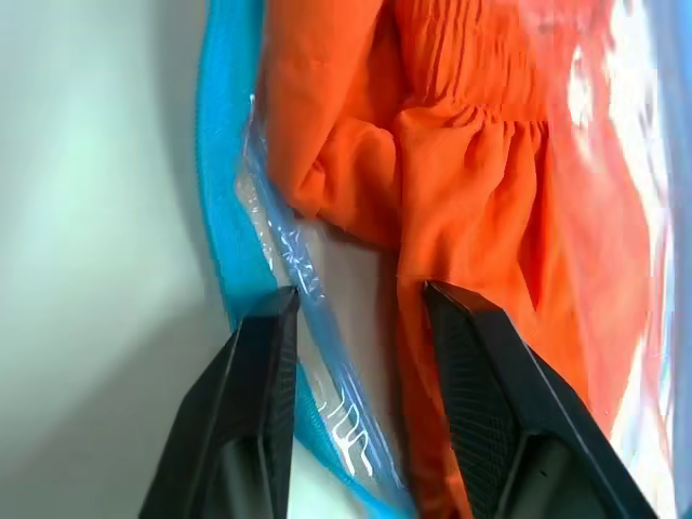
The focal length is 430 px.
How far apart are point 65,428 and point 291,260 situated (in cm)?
5.4

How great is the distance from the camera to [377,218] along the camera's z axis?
0.103 meters

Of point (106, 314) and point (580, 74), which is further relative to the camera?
point (580, 74)

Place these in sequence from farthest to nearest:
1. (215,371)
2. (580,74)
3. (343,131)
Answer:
1. (580,74)
2. (343,131)
3. (215,371)

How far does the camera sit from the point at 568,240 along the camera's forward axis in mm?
140

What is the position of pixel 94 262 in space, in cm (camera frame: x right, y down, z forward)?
(-4.7, 0.1, 8.1)

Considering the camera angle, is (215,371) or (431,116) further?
(431,116)

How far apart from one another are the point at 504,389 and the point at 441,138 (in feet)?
0.201

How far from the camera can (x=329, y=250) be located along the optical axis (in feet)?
0.344

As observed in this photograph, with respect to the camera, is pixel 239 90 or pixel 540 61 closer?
pixel 239 90

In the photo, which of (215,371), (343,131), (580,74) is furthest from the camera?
(580,74)

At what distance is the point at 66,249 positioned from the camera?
0.078 metres

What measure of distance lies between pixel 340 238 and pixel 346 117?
29mm

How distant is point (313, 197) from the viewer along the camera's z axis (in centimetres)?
9.3

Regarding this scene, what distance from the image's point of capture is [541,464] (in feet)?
0.197

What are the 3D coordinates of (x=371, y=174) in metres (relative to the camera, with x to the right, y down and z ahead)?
(0.008, -0.019, 0.097)

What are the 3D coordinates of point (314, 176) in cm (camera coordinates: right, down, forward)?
(-0.5, -1.8, 9.2)

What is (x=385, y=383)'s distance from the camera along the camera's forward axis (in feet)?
0.370

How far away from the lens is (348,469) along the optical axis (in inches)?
4.24

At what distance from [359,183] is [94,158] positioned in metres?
0.055

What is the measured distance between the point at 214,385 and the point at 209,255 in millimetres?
42

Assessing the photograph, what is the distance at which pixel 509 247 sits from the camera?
0.385ft

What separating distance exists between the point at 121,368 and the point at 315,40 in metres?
0.072
